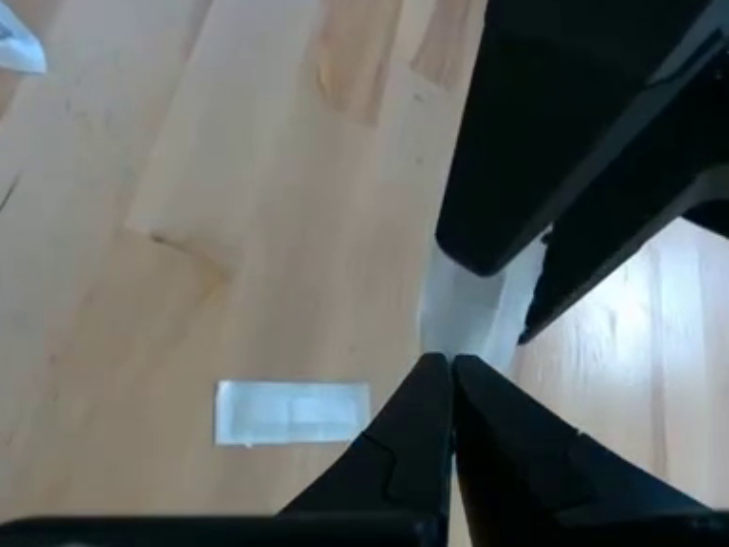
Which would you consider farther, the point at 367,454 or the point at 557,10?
the point at 557,10

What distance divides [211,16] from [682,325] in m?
0.327

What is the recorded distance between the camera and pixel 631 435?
327 mm

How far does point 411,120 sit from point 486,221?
22.7cm

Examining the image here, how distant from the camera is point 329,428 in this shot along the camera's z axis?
0.238 metres

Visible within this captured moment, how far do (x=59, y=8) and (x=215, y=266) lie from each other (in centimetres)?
10.8

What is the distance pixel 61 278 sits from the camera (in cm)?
20.5

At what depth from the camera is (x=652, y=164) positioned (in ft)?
0.429

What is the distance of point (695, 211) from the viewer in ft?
0.601

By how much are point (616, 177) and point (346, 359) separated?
145mm

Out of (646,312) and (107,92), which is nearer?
(107,92)

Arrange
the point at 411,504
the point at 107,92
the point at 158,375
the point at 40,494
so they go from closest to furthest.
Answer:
the point at 411,504
the point at 40,494
the point at 158,375
the point at 107,92

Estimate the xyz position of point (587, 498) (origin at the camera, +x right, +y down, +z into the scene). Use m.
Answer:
(0.022, 0.022, 0.059)

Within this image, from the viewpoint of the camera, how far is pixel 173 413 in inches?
8.28

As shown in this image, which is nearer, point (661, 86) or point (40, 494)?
point (661, 86)

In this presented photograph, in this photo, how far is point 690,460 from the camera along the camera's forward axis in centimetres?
34.9

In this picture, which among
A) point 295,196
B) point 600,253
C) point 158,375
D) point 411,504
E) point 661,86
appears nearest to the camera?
point 411,504

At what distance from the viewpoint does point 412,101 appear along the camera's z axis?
314 mm

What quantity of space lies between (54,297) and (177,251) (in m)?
0.043

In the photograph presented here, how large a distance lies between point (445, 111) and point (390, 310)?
0.394 ft

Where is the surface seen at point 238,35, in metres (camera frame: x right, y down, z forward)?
(-0.053, -0.102, 0.269)

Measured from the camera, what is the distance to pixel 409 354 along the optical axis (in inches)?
10.51

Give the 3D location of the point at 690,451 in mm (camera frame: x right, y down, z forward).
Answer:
(194, 106, 352)
